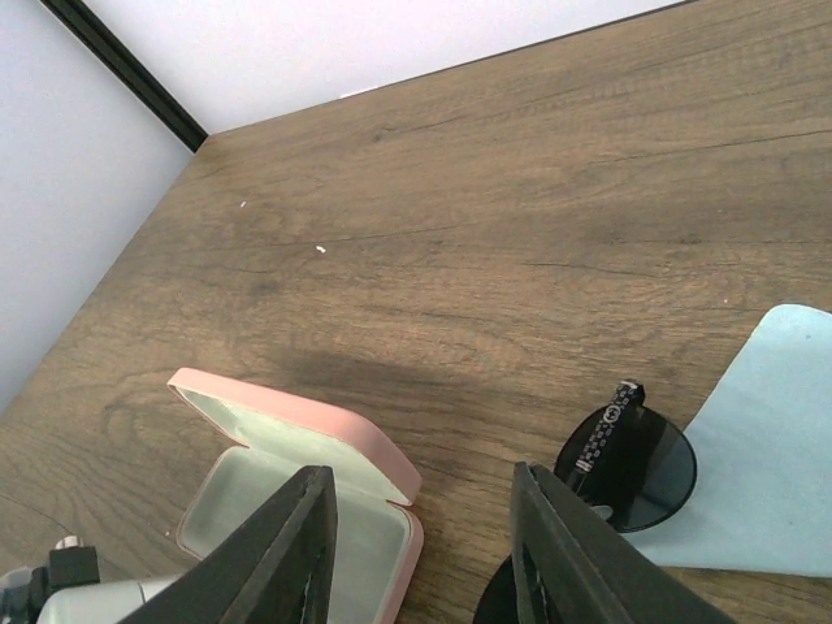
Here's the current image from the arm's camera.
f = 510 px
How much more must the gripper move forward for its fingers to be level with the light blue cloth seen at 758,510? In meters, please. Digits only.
0.076
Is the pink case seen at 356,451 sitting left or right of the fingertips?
left
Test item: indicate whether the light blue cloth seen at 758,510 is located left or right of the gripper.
right
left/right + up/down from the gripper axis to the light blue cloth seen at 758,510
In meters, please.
0.133 to the right, then 0.083 down
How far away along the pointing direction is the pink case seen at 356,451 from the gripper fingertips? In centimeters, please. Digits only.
9.8
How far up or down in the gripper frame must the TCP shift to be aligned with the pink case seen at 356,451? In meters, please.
0.074 down
